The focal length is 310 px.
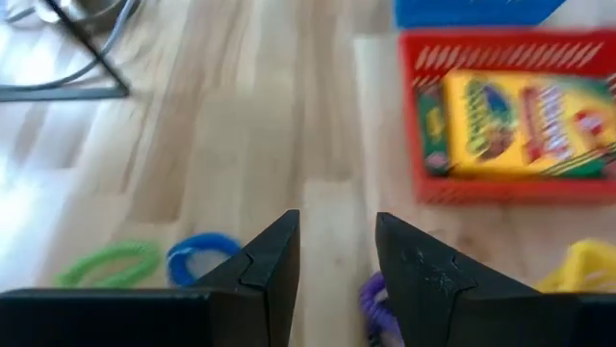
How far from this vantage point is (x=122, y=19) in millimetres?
299

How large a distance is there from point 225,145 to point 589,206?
0.855 ft

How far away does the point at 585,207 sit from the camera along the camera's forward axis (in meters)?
0.21

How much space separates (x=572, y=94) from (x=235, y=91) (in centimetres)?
24.2

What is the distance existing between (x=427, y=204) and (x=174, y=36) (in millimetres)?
276

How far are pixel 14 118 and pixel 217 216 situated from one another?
0.686ft

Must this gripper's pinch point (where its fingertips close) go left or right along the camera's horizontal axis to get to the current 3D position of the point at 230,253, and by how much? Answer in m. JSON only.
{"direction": "left", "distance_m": 0.062}

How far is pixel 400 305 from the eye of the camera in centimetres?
8.4

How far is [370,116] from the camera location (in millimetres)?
249

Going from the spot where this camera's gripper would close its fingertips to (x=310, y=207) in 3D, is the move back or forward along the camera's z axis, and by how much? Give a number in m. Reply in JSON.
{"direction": "forward", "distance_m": 0.109}

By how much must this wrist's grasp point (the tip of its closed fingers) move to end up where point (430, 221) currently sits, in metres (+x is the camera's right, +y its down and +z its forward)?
(0.072, 0.012, 0.101)

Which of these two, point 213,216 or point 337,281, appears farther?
point 213,216

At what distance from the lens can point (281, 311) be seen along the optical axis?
0.239 feet

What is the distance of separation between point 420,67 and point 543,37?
3.10 inches

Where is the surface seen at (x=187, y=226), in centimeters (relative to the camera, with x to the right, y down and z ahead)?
(-8.6, 3.6, 21.7)

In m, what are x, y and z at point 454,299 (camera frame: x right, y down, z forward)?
(0.027, 0.023, 0.058)

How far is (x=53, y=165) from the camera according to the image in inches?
9.60

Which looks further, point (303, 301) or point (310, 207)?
point (310, 207)

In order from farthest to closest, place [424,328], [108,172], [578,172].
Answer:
[108,172] → [578,172] → [424,328]

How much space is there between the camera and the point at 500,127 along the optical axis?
7.49 inches

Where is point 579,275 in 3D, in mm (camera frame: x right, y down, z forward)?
(122, 45, 139)

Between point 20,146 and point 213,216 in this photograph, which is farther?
point 20,146

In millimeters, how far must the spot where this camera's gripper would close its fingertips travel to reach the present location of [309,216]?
107

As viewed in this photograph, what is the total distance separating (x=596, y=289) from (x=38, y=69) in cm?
44.1

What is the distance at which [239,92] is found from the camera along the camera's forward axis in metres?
0.27

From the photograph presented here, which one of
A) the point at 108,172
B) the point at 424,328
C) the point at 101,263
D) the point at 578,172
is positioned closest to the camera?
the point at 424,328

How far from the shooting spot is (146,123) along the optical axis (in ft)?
0.84
